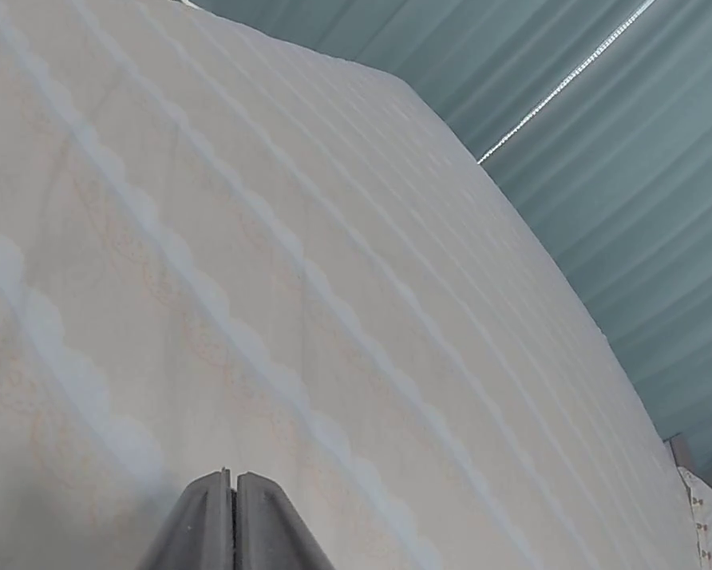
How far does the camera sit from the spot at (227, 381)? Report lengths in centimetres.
Roughly 16.4 cm.

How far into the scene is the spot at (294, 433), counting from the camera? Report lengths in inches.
Roughly 6.9 in.

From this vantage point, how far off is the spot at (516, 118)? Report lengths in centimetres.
Roughly 124.3 cm.

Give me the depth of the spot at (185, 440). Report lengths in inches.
Roughly 5.4 in.

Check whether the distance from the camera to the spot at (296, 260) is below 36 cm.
Yep.

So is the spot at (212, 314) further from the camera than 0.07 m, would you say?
Yep.

